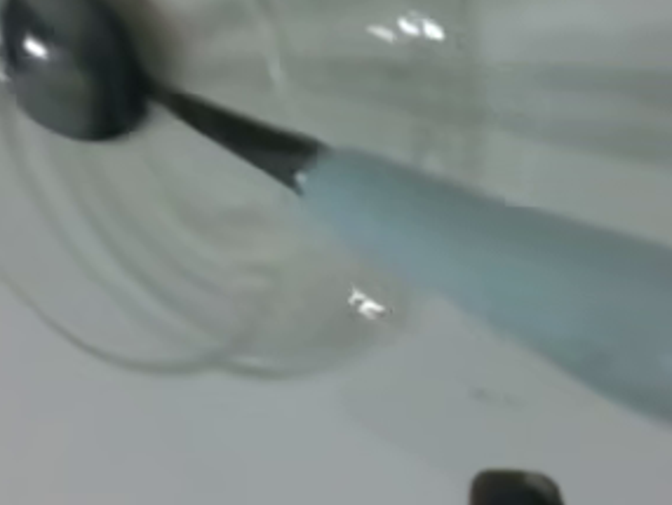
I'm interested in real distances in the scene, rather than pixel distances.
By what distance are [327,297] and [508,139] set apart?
43 mm

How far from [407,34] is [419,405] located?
0.177ft

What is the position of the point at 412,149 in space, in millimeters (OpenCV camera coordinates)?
(10, -13, 184)

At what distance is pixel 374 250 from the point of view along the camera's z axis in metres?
0.194

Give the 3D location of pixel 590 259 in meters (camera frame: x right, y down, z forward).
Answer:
(0.031, 0.001, 0.173)

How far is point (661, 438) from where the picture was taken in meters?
0.177

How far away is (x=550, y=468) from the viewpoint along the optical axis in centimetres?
19.0

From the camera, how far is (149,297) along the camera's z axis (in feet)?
0.756

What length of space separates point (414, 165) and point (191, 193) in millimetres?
44

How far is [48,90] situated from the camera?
0.214 m

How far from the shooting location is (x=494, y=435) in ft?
0.636

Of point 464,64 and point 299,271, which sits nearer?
point 464,64

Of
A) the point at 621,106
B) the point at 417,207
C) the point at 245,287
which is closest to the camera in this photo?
the point at 621,106

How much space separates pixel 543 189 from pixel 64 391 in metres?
0.114

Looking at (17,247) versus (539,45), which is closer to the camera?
(539,45)

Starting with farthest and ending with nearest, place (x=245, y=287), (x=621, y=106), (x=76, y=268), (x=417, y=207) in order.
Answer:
(x=76, y=268) → (x=245, y=287) → (x=417, y=207) → (x=621, y=106)

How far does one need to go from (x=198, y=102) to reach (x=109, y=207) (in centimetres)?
3.5

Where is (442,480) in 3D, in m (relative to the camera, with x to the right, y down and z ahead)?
(0.015, 0.032, 0.203)

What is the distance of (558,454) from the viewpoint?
0.618 feet

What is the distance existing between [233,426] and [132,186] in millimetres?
41

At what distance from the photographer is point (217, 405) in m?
0.229

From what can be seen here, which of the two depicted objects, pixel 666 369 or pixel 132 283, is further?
pixel 132 283

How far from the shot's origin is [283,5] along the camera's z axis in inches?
7.45
